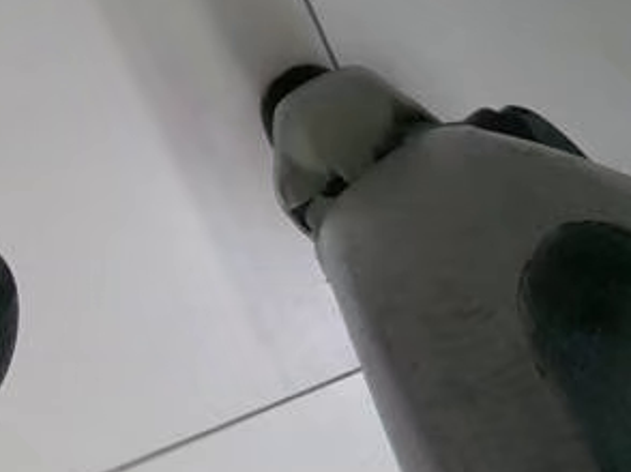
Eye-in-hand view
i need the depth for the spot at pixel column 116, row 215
61.4 cm
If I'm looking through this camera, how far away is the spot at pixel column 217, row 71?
59.8 cm
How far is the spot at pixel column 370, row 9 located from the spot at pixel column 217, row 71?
11.1 cm
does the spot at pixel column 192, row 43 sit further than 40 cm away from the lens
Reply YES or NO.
YES
